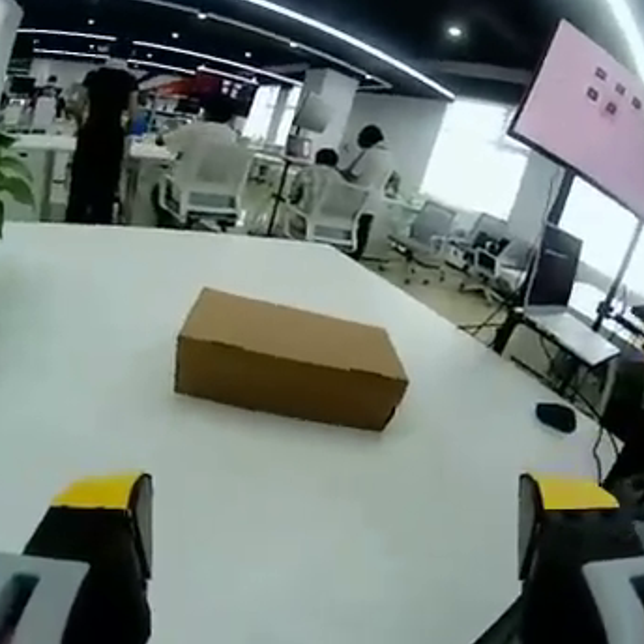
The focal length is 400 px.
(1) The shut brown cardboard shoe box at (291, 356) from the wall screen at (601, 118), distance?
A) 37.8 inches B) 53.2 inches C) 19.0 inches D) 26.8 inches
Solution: A
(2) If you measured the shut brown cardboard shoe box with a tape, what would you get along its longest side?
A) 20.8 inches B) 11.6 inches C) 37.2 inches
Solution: B
